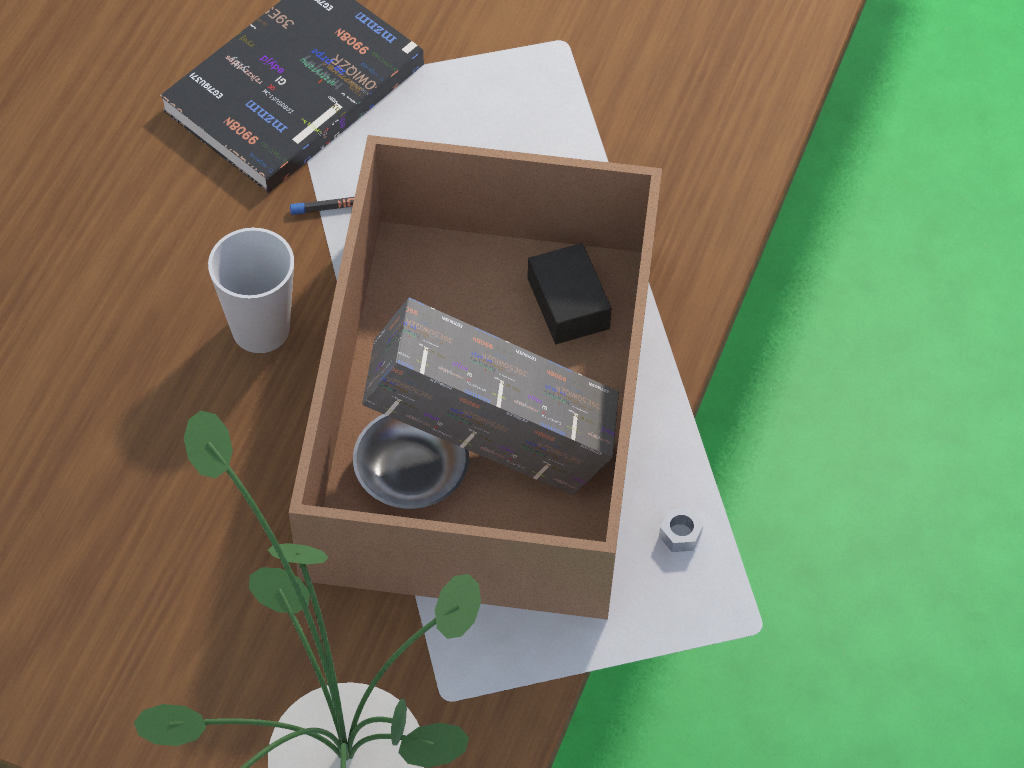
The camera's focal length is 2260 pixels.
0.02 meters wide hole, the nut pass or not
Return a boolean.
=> false
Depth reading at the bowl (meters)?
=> About 1.94 meters.
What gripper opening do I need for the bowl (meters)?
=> Just about 0.09 meters.
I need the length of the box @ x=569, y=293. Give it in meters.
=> Estimated 0.08 meters.
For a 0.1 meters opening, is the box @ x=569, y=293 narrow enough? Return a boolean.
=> true
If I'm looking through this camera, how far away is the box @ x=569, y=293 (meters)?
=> The depth is 1.99 meters.
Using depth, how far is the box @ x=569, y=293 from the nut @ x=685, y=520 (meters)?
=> The distance is about 0.23 meters.
